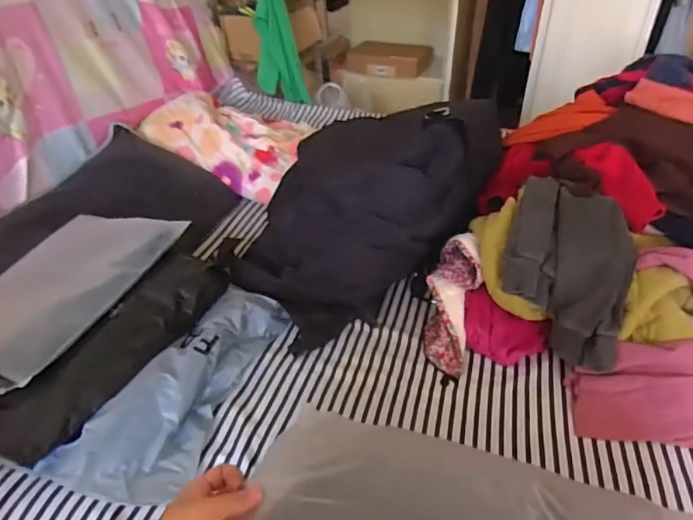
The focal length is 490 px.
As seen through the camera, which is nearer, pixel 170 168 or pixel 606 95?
pixel 606 95

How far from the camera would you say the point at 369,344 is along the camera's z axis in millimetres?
911

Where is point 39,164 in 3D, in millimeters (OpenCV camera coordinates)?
(-697, -218, 1147)

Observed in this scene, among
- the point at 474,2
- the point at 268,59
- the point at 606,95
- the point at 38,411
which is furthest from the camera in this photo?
the point at 474,2

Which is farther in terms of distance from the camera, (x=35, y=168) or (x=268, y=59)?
(x=268, y=59)

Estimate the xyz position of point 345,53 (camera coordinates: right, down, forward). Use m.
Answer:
(-0.001, -0.984, 2.319)

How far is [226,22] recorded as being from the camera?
1749 millimetres

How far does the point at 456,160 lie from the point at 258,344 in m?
0.498

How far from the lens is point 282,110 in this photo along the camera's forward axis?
1677mm

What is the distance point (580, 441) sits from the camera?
72.2 cm

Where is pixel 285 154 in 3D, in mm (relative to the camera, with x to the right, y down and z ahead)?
(-161, -279, 1303)

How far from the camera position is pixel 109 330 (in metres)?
0.783

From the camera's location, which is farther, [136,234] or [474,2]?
[474,2]

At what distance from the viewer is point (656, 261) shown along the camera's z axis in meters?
0.732

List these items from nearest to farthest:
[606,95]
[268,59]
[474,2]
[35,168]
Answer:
[606,95], [35,168], [268,59], [474,2]

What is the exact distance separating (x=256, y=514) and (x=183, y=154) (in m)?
1.086

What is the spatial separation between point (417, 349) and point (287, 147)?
2.334 feet

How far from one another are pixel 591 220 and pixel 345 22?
209.1 cm

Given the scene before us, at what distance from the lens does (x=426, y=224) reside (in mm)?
870

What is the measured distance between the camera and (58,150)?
1186mm

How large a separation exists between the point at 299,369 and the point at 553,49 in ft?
5.439

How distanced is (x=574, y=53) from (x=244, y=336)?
1.683m

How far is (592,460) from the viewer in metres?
0.692
